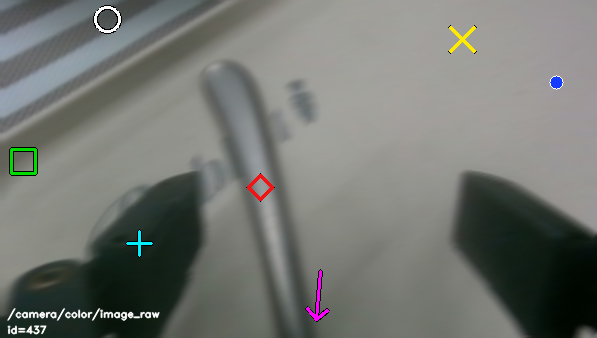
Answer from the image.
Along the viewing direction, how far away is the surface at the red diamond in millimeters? 126
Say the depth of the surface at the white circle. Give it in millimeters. 145
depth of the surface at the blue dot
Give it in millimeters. 156
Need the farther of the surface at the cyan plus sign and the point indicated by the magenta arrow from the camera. point indicated by the magenta arrow
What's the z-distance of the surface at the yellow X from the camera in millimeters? 159
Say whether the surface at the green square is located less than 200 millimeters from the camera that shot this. yep
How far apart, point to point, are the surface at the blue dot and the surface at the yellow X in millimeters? 46
